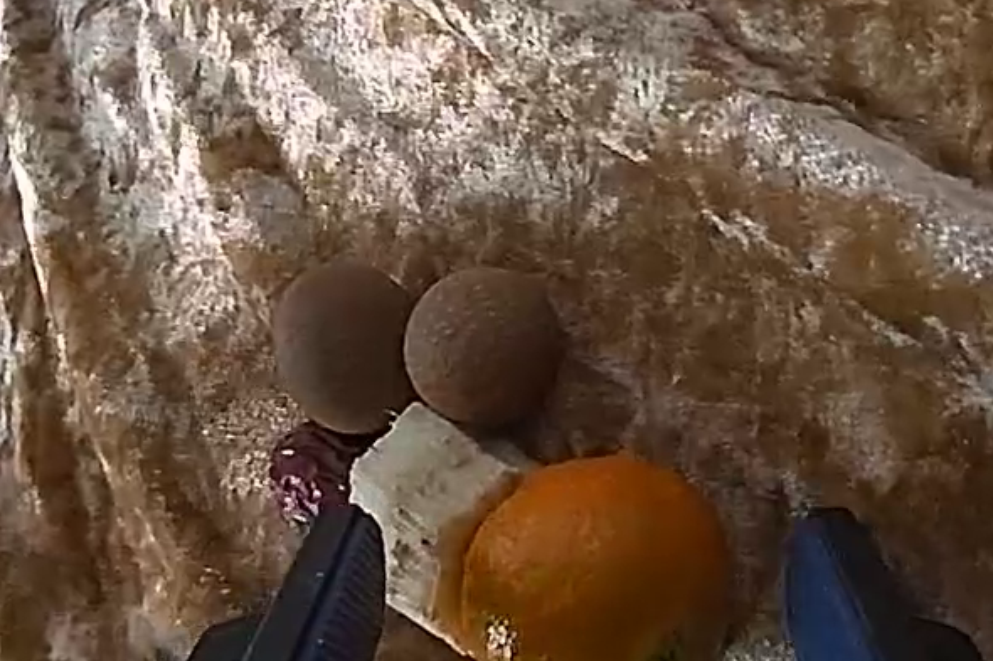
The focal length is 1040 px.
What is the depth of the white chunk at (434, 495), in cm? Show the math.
Real size ≈ 2.6 cm
Endpoints: (394, 611), (458, 429)
Size in pixels = √((458 - 394)² + (611 - 429)²) = 193 px
Depth = focal length × real size / size in pixels = 1040 × 2.6 / 193 = 14.0 cm
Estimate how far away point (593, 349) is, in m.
0.140
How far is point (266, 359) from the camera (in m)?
0.173
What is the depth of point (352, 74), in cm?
17.2
